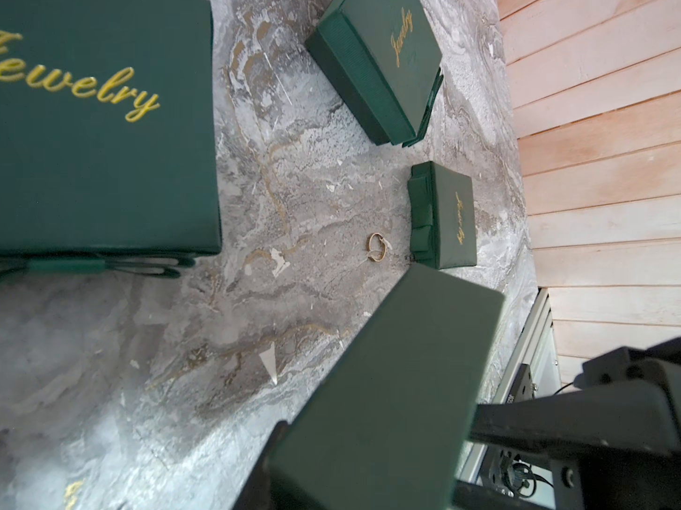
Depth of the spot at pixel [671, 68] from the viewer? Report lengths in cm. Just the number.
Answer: 43.8
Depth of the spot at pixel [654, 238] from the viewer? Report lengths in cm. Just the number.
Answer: 50.8
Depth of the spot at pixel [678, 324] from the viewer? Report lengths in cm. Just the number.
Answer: 52.5
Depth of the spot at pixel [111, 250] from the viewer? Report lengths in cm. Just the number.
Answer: 8.6
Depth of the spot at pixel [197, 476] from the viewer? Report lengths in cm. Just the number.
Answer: 13.2
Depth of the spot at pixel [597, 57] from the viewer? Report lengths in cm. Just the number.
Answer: 47.7
